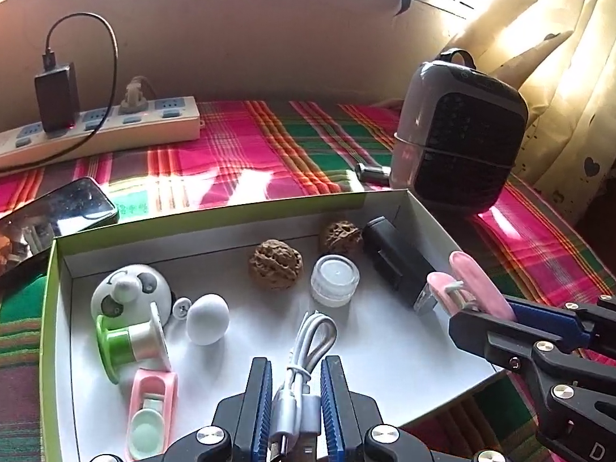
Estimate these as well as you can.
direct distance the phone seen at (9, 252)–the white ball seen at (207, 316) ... 160 millimetres
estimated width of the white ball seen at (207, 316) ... 21 millimetres
